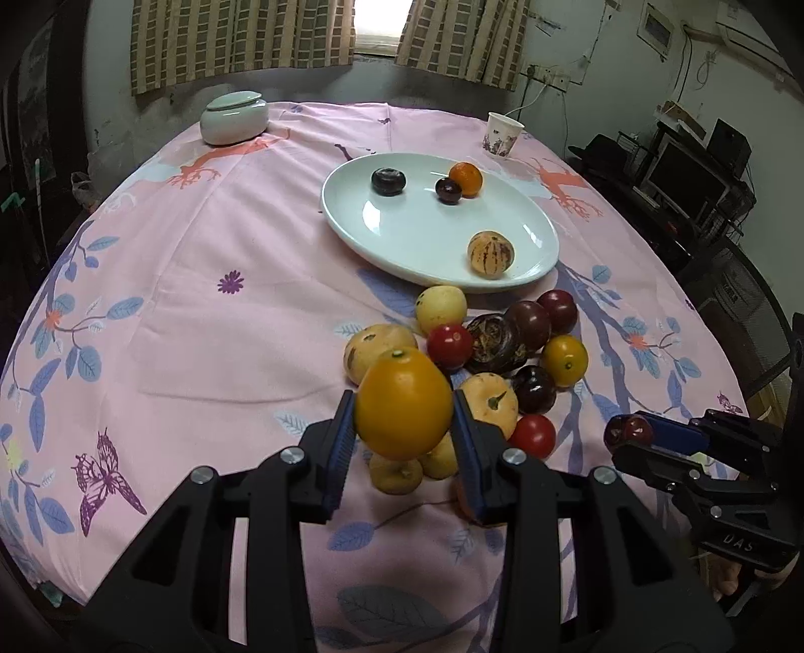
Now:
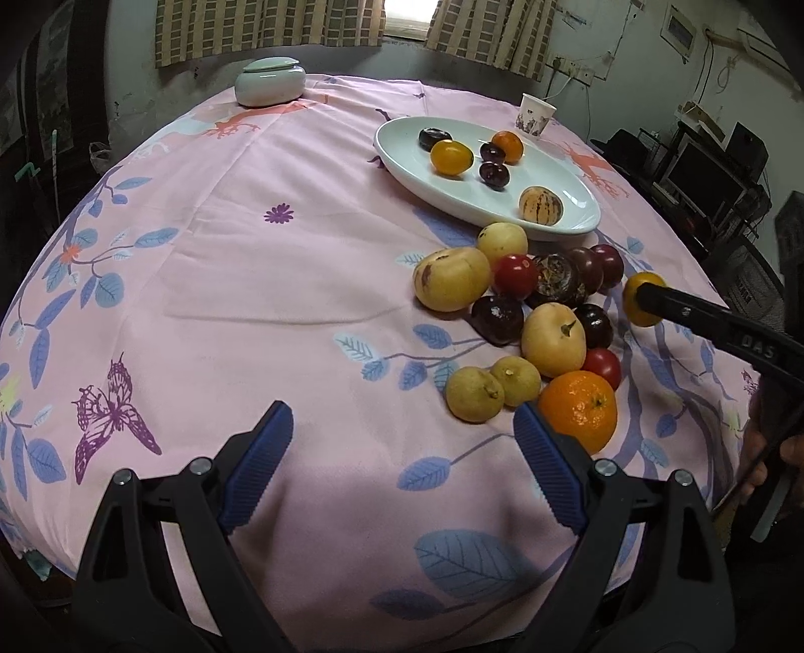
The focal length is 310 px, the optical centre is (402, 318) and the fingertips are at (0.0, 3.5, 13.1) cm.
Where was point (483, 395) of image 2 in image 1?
[398, 476]
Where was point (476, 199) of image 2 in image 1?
[424, 250]
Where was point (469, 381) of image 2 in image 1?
[386, 465]
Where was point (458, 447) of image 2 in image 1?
[382, 514]
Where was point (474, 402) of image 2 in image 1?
[392, 480]
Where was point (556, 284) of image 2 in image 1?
[492, 349]
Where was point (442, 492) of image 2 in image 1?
[366, 552]
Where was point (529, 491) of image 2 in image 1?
[445, 553]
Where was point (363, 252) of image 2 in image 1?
[303, 324]
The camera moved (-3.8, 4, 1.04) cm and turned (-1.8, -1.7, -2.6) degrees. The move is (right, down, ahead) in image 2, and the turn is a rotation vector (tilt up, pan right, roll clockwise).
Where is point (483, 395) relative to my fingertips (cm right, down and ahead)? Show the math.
In image 1: (398, 476)
Lens distortion: small
With the camera's turn undone = (398, 476) rotated by (1.8, 1.7, 2.6) degrees = (400, 464)
Disparity in x = 400 − 483 = -83 px
Pixels from centre = 400 − 402 = -2 px
Depth = (focal length × move right − pixels from centre × move ahead) ÷ disparity = (310 × (-3.8) − (-2) × 1.04) ÷ (-83) = (-1178 − (-2.08)) ÷ (-83) = -1175.92 ÷ (-83) = 14.2 cm
Right of the camera ≈ 3.9 cm
Down from the camera ≈ 3.7 cm
From the fingertips = (right, down, depth) − fingertips = (3.9, 3.7, 14.2) − (0.0, 3.5, 13.1) = (3.9, 0.2, 1.1) cm
Would the fingertips close on that exact spot? maybe
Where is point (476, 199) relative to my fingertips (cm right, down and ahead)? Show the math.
In image 1: (424, 250)
Lens distortion: too large to triangulate
Depth ≈ 27.4 cm
Right of the camera ≈ 7.1 cm
Down from the camera ≈ -11.4 cm
From the fingertips = (right, down, depth) − fingertips = (7.1, -11.4, 27.4) − (0.0, 3.5, 13.1) = (7.1, -14.9, 14.3) cm
Would the fingertips close on that exact spot? no
